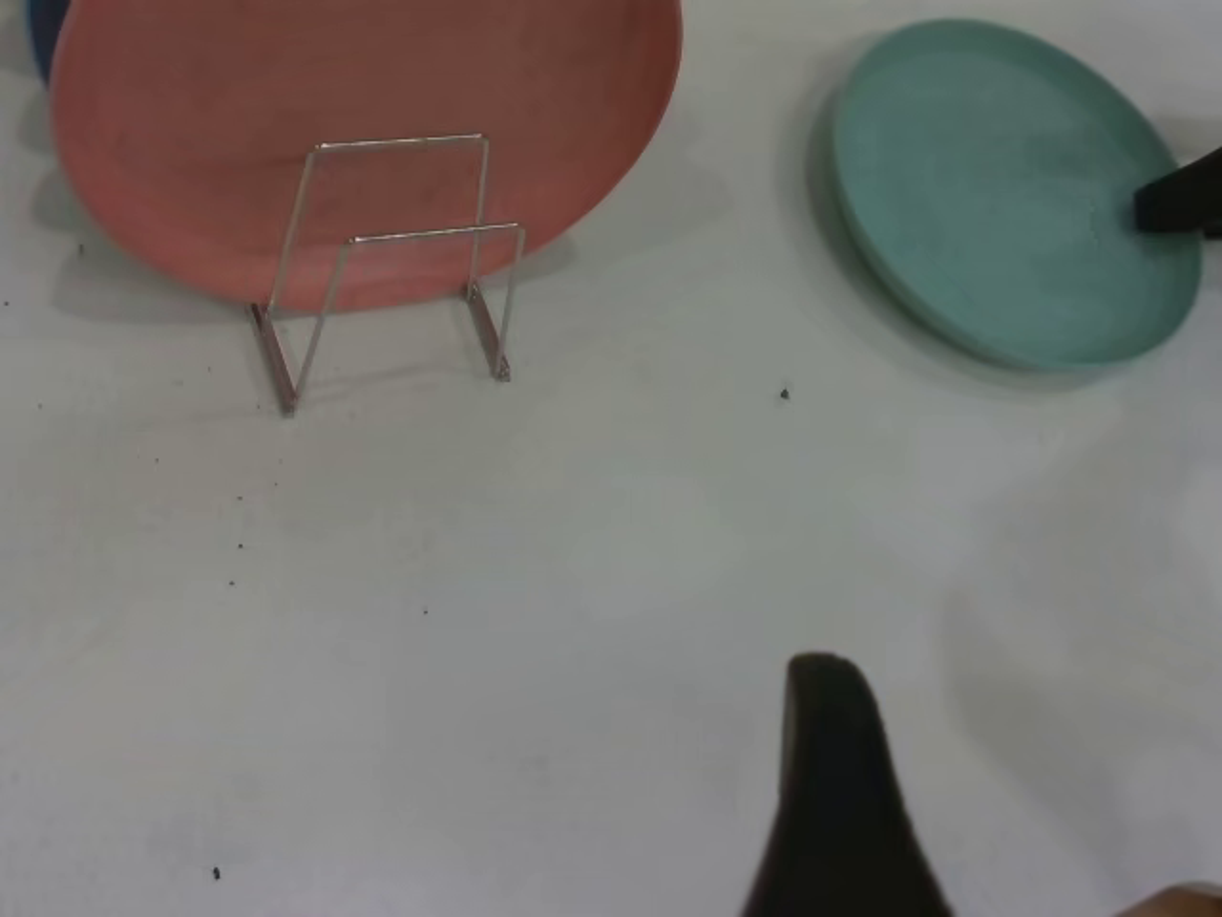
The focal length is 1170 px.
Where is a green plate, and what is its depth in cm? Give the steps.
Position in the image: (990, 161)
Opposite edges: (868, 53), (1158, 344)
Span in pixels = sqrt((1158 - 868)**2 + (344 - 53)**2) = 411 px
True span ~ 19.7 cm
Depth = focal length * true span / span in pixels = 1170 * 19.7 / 411 = 56.1 cm
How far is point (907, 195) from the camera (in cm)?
56.0
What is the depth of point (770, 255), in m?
0.53
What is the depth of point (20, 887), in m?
0.35
